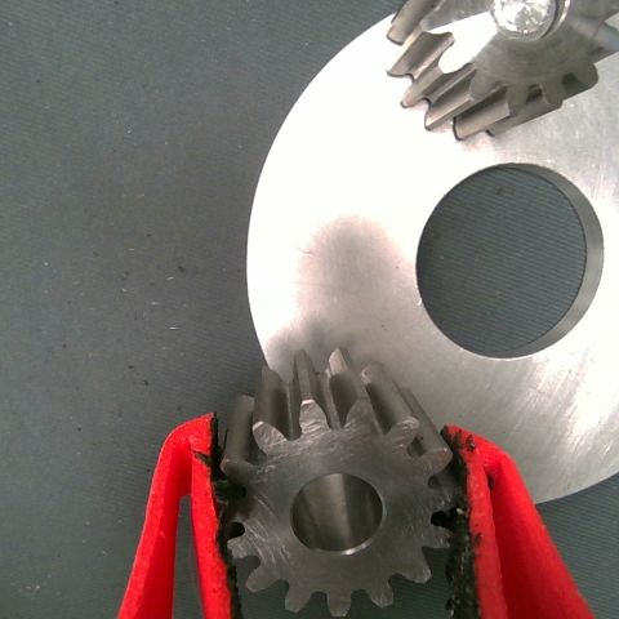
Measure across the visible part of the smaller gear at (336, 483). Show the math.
True size ≈ 3.3 cm
Endpoints: (245, 492), (448, 472)
Apparent size = √((448 − 245)² + (492 − 472)²) = 204 px
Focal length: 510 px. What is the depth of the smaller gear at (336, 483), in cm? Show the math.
Depth = focal length × true size / apparent size = 510 × 3.3 / 204 = 8.2 cm
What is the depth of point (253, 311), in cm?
13.3
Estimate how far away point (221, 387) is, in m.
0.141
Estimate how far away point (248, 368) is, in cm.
14.0
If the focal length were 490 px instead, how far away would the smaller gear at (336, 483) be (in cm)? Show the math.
Depth = focal length × true size / apparent size = 490 × 3.3 / 204 = 7.9 cm
